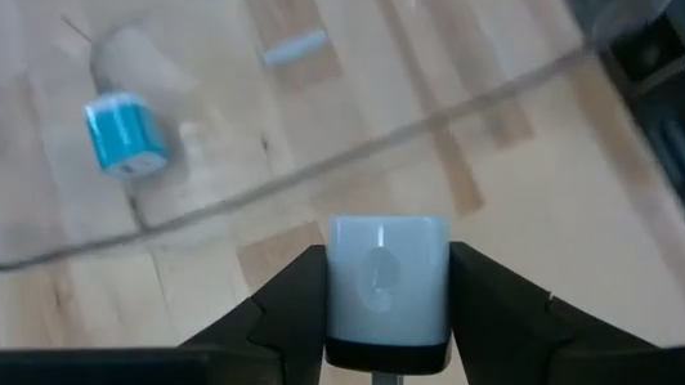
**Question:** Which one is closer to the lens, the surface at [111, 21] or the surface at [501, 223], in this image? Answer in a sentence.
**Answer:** Checking the surface at [111, 21] against the surface at [501, 223], the one with less depth is the surface at [501, 223].

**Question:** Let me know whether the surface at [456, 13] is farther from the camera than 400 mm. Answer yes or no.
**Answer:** no

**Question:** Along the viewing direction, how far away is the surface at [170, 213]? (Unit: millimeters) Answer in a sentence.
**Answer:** The distance from the camera to the surface at [170, 213] is 231 mm.

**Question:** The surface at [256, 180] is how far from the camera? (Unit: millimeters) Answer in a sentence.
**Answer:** From where the picture was taken, the surface at [256, 180] is about 233 mm away.

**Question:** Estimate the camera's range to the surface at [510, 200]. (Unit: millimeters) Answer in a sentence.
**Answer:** The z-distance from the camera to the surface at [510, 200] is 225 mm.

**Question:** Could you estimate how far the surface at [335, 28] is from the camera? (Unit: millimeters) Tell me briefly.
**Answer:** The scene depth at the surface at [335, 28] is 251 mm.

